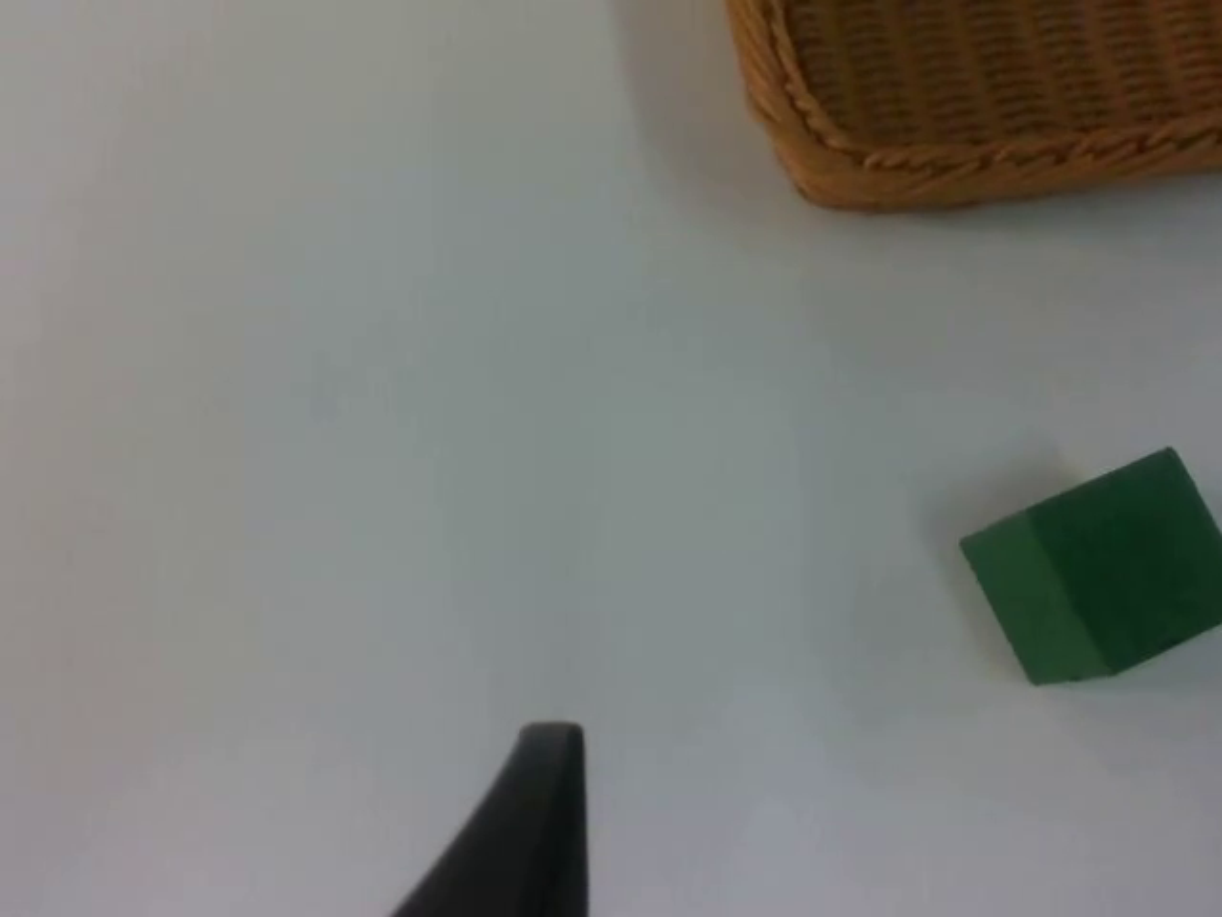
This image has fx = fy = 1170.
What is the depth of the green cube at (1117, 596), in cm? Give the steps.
Actual span ≈ 4.8 cm
Edge pixels: (1067, 492), (1147, 659)
Span in pixels = √((1147 - 1067)² + (659 - 492)²) = 185 px
Depth = focal length · actual span / span in pixels = 1170 · 4.8 / 185 = 30.4 cm
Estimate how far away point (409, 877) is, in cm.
32.3
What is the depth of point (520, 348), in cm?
36.5
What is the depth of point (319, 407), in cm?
35.4
